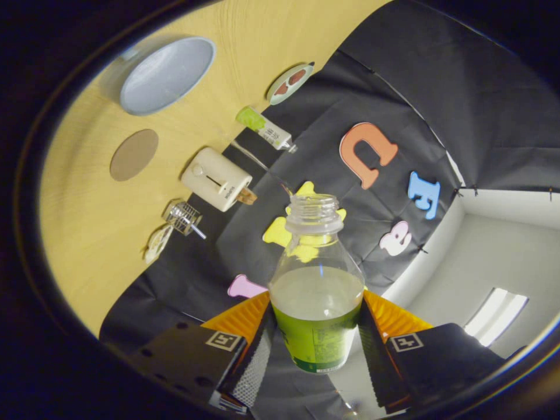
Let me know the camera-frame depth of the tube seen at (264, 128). ~46.3cm
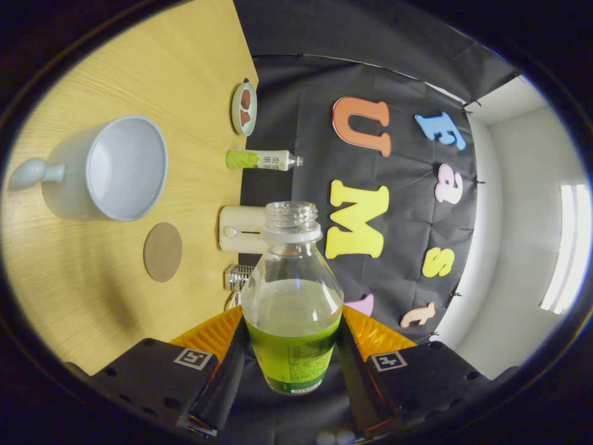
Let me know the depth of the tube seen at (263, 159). ~48.1cm
